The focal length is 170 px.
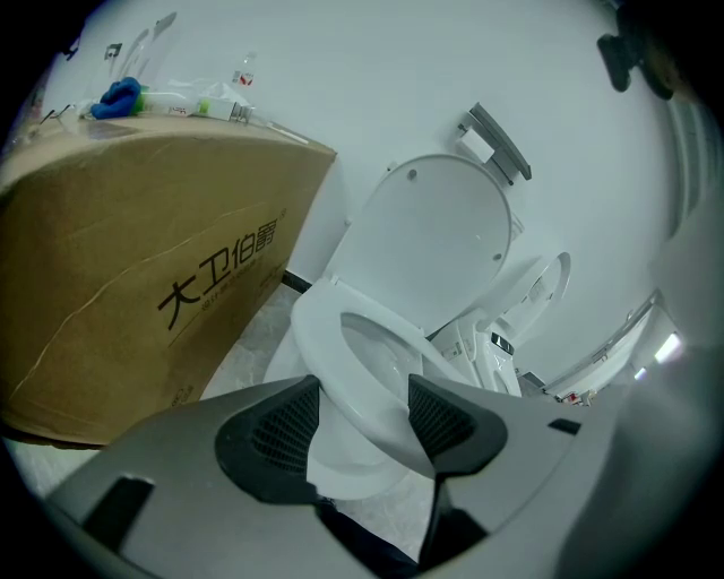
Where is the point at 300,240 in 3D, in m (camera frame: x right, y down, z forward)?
(-0.280, -0.222, 0.712)

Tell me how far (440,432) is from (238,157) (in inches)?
13.04

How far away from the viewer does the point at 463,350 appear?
642mm

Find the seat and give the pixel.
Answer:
(339, 327)

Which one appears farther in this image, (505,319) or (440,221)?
(505,319)

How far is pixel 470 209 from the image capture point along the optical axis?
0.989 feet

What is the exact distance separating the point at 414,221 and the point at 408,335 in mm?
292

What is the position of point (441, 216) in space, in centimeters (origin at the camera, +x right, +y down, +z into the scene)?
(15.9, -15.2, 31.6)

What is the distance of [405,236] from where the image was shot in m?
0.35

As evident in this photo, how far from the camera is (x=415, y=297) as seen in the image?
424 millimetres

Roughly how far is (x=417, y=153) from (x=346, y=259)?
0.45 metres

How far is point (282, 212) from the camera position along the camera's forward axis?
1.340 feet

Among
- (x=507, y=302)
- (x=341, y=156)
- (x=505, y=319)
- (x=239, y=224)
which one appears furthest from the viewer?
(x=505, y=319)

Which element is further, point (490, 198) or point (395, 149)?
point (395, 149)

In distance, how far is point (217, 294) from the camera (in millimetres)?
296

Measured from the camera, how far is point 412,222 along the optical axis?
0.33 metres

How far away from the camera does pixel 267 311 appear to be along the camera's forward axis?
708mm

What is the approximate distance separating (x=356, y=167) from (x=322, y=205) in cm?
19.0
